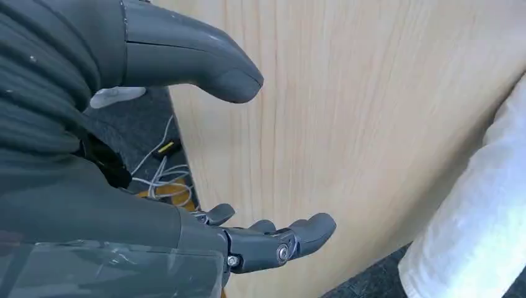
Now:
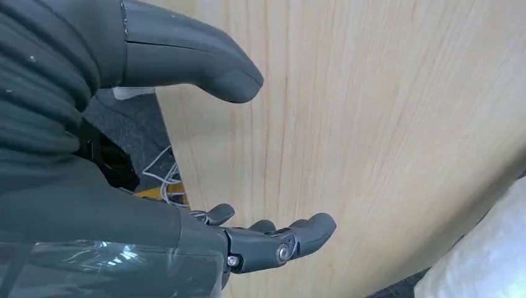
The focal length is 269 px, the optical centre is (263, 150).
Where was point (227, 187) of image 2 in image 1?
[228, 165]
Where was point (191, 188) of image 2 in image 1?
[195, 168]
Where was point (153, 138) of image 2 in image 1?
[135, 143]
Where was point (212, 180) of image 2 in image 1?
[214, 160]
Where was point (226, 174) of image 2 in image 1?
[226, 153]
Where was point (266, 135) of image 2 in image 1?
[261, 114]
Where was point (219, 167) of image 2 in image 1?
[221, 146]
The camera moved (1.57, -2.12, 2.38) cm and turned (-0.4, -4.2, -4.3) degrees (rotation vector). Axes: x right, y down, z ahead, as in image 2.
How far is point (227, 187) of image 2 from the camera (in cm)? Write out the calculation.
In image 1: (228, 165)
Lens distortion: small
With the camera's turn undone = (228, 165) rotated by (0.4, 4.2, 4.3) degrees = (247, 161)
Disparity in y = 161 - 187 = -26 px
Pixels from centre = 161 - 150 = 11 px
Depth = (focal length * move down - pixels from centre * move ahead) / disparity = (269 * (-2.12) - 11 * 2.38) / (-26) = (-570.28 - 26.18) / (-26) = -596.46 / (-26) = 22.9 cm
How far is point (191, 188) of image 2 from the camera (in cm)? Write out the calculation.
In image 1: (195, 168)
Lens distortion: small
With the camera's turn undone = (195, 168) rotated by (0.4, 4.2, 4.3) degrees = (215, 162)
Disparity in y = 162 - 188 = -26 px
Pixels from centre = 162 - 150 = 12 px
Depth = (focal length * move down - pixels from centre * move ahead) / disparity = (269 * (-2.12) - 12 * 2.38) / (-26) = (-570.28 - 28.56) / (-26) = -598.84 / (-26) = 23.0 cm
